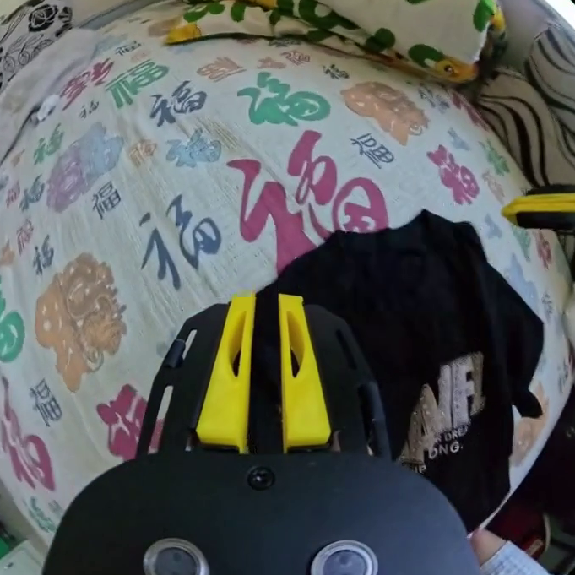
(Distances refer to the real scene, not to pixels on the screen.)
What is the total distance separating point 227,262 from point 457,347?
0.319 meters

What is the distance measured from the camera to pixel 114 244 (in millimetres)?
244

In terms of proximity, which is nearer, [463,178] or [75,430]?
[75,430]

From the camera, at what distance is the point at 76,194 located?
0.818ft

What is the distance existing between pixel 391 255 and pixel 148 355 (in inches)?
12.27

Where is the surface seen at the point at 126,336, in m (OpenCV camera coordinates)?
(-0.186, 0.057, 0.230)

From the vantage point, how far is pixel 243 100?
0.971 ft

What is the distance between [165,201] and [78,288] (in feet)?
0.536

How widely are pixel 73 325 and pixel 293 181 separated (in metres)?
0.342

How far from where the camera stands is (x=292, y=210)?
0.274 m

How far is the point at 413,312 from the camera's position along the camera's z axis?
27.0 centimetres

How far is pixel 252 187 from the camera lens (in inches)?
10.74

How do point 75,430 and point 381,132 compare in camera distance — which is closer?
point 75,430

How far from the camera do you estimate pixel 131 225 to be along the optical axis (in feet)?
0.819

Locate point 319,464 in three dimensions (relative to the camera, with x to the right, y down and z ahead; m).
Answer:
(0.009, 0.043, 0.048)

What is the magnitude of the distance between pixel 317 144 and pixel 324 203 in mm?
97

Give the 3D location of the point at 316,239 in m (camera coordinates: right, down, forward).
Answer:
(0.034, -0.056, 0.272)

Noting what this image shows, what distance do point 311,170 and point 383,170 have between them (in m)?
0.112

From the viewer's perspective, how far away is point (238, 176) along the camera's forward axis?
27.3cm

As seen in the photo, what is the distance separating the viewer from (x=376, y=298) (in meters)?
0.266
